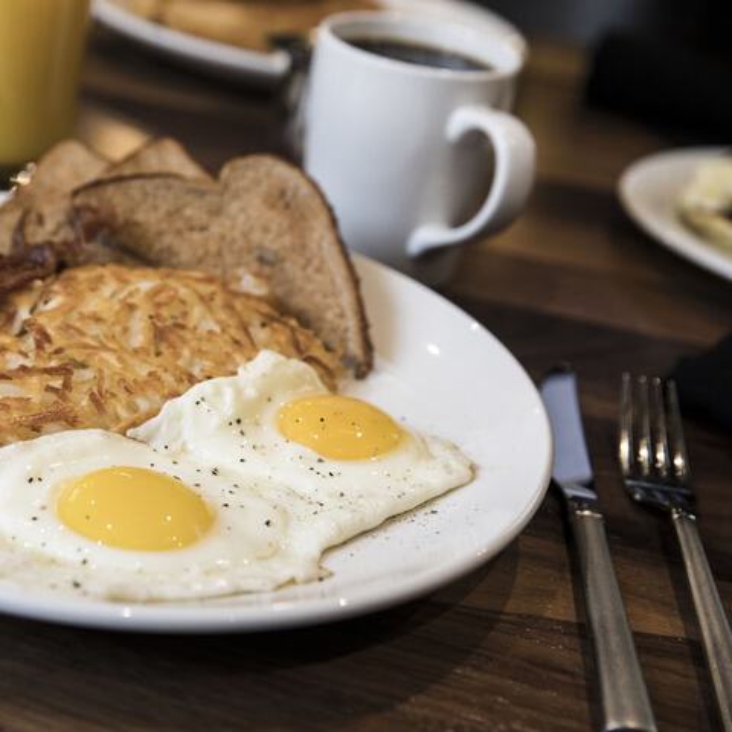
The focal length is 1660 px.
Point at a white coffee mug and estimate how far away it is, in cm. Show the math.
Location: (415, 138)
Endpoints: (369, 12), (455, 263)
Span in pixels = sqrt((455 - 369)**2 + (263 - 12)**2) = 265 px
Actual span ~ 10.4 cm
Depth = focal length * actual span / span in pixels = 1660 * 10.4 / 265 = 65.1 cm
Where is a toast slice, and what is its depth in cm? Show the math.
Location: (240, 238)
Endpoints: (93, 180), (359, 293)
Span in pixels = sqrt((359 - 93)**2 + (293 - 180)**2) = 289 px
Actual span ~ 10.5 cm
Depth = focal length * actual span / span in pixels = 1660 * 10.5 / 289 = 60.3 cm
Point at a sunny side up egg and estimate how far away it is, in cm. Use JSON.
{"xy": [189, 493], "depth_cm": 46.4}
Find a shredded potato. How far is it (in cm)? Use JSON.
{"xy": [78, 362], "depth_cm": 51.1}
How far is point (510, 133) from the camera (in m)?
0.62
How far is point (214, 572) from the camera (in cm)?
44.1
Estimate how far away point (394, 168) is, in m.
0.65
